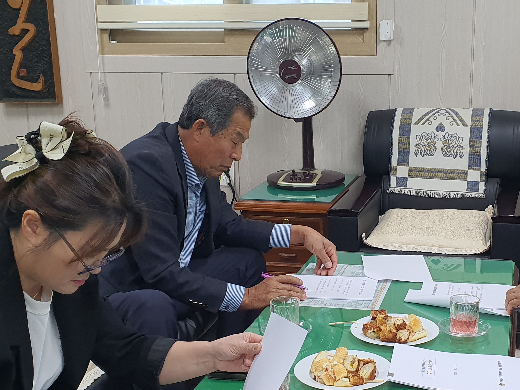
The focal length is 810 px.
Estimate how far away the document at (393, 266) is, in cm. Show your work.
Endpoints: (364, 269), (428, 269)
Actual size ≈ 20.5 cm
Size in pixels = 428 - 364 = 64 px
Depth = focal length × actual size / size in pixels = 810 × 20.5 / 64 = 259.5 cm
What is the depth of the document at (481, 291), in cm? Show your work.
Endpoints: (404, 298), (508, 313)
Actual size ≈ 29.8 cm
Size in pixels = √((508 - 404)² + (313 - 298)²) = 105 px
Depth = focal length × actual size / size in pixels = 810 × 29.8 / 105 = 229.9 cm
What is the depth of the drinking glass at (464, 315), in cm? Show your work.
Endpoints: (464, 293), (464, 336)
Actual size ≈ 10.8 cm
Size in pixels = 336 - 293 = 43 px
Depth = focal length × actual size / size in pixels = 810 × 10.8 / 43 = 203.4 cm
